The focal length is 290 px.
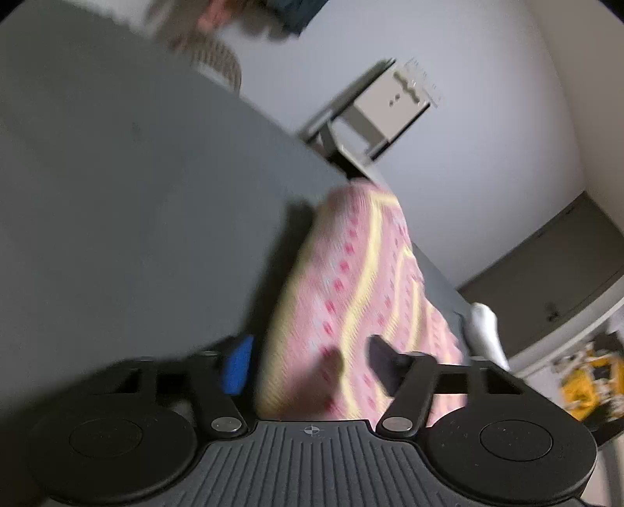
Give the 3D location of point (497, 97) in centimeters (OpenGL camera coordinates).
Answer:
(118.7, 110.5, -131.8)

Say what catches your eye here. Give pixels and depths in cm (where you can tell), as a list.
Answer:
- white cabinet (390, 105): 133.6 cm
- pink knitted garment (351, 281)
- grey table (136, 194): 16.4 cm

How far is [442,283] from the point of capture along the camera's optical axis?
0.696 m

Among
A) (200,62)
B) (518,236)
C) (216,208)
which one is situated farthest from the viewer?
(518,236)

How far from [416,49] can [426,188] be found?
932 mm

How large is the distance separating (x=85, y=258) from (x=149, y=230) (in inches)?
1.94

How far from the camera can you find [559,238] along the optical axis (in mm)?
1904

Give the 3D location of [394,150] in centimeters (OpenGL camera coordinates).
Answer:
(50.5, 72.9, -159.6)

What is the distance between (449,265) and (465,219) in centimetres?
48.8

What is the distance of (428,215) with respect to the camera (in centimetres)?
194.4

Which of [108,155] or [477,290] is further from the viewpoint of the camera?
[477,290]

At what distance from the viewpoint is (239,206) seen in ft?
0.803

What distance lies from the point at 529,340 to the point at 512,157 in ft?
4.635

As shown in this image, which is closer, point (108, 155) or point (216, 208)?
point (108, 155)

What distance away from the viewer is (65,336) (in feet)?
0.299

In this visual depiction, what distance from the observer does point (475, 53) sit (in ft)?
3.701

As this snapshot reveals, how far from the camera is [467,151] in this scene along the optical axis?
1.594 meters

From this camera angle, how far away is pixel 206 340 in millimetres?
151
